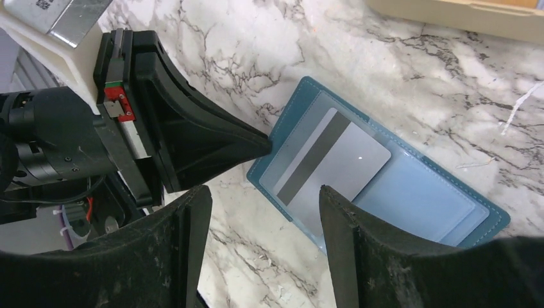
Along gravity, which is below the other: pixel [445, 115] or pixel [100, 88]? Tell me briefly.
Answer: It's pixel [445, 115].
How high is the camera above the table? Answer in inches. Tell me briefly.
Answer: It's 8.2 in up.
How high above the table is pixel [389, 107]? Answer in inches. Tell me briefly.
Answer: Its height is 0.0 in.
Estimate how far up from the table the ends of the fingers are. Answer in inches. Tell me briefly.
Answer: The tips are 3.2 in up.
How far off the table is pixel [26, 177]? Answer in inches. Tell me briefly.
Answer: It's 5.6 in up.
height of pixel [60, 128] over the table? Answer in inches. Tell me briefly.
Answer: Its height is 5.3 in.
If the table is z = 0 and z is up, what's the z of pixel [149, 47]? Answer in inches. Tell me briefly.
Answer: Its height is 4.1 in.
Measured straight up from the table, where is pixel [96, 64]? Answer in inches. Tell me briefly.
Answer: Its height is 5.2 in.
